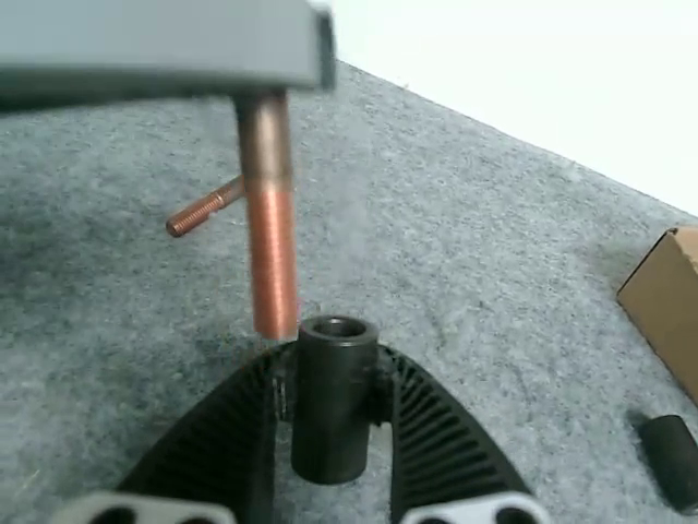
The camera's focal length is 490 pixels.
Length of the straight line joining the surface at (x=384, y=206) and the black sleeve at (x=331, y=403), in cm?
18.8 centimeters

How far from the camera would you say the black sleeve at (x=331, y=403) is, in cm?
11.4 centimeters

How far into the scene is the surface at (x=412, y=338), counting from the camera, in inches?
8.6 inches

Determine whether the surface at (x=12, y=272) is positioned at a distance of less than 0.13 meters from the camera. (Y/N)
N

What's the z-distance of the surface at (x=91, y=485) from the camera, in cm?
14.6 centimeters

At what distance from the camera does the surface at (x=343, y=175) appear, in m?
0.304 meters

